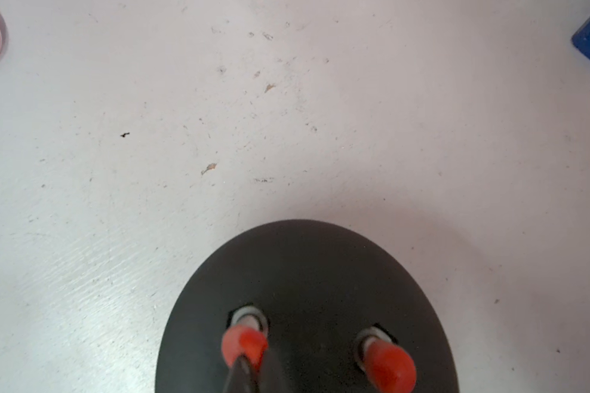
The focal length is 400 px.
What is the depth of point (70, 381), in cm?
23.6
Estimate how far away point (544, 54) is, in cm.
26.0
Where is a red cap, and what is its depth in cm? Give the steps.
Location: (389, 366)
Edge pixels: (373, 383), (405, 351)
Size in pixels = sqrt((405 - 373)**2 + (383 - 351)**2) = 45 px
True size ~ 1.2 cm
Depth = focal length * true size / size in pixels = 400 * 1.2 / 45 = 10.7 cm
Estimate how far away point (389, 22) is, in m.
0.28
